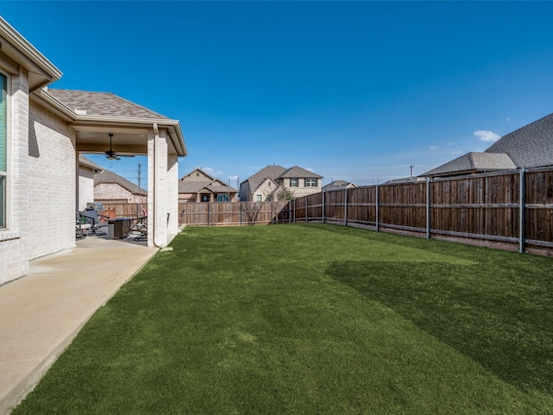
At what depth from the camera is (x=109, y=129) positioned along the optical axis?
697 cm

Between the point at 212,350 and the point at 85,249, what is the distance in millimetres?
5979

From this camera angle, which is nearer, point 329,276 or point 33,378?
point 33,378

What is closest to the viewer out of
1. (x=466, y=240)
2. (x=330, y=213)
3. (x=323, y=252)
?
(x=323, y=252)

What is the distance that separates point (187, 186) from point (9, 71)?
3258 centimetres

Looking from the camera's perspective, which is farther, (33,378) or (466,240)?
(466,240)

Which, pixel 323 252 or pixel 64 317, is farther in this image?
pixel 323 252

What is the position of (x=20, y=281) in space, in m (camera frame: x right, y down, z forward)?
(-3.85, 1.10, 3.88)

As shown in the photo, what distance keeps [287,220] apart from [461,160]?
1251cm

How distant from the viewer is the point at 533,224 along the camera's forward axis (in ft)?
20.9

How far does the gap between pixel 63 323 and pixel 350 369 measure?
2.64 metres

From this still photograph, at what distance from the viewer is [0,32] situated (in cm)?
332

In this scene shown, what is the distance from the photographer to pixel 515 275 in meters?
4.73

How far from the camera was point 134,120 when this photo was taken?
22.2 ft

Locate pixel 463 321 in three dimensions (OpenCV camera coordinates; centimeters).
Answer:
(192, 118, 290)

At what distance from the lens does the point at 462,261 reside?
5.73 metres

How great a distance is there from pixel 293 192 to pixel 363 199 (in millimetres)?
23139

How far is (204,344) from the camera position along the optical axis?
2.32m

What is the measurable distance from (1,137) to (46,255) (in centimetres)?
293

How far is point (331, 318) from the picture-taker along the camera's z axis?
9.59 ft

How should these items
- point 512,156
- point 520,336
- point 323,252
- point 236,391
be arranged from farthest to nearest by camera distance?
point 512,156 > point 323,252 > point 520,336 > point 236,391

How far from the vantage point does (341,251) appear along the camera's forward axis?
680 centimetres

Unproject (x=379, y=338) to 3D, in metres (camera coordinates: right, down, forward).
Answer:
(0.92, 1.18, 2.50)
